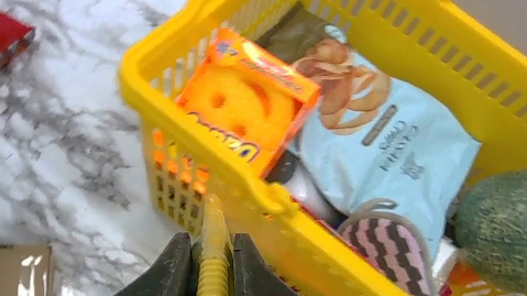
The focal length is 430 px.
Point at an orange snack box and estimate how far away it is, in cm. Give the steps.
Location: (242, 94)
Opposite edges: (196, 70), (294, 133)
Size in pixels = √((294 − 196)² + (133 − 70)²) = 117 px
Physical size ≈ 10.5 cm
Distance = focal length × physical size ÷ size in pixels = 430 × 10.5 ÷ 117 = 38.6 cm
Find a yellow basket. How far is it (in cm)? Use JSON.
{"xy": [520, 108], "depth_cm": 44.9}
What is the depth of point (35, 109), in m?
0.53
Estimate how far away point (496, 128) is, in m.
0.48
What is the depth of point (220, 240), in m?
0.14
